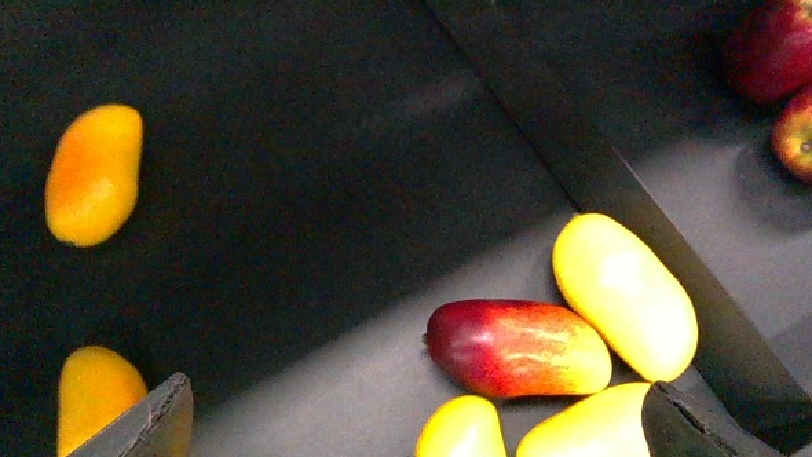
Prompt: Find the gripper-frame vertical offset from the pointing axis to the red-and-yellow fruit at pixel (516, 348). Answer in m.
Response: The up/down offset of the red-and-yellow fruit at pixel (516, 348) from the tool axis, in the gripper's frame, is 0.131 m down.

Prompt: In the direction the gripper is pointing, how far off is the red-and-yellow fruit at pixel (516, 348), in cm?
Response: Along where the gripper points, the separation between its tips and the red-and-yellow fruit at pixel (516, 348) is 18.3 cm.

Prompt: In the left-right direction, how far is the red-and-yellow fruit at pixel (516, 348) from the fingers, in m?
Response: Taken left-right from the claw, the red-and-yellow fruit at pixel (516, 348) is located 0.077 m to the right.

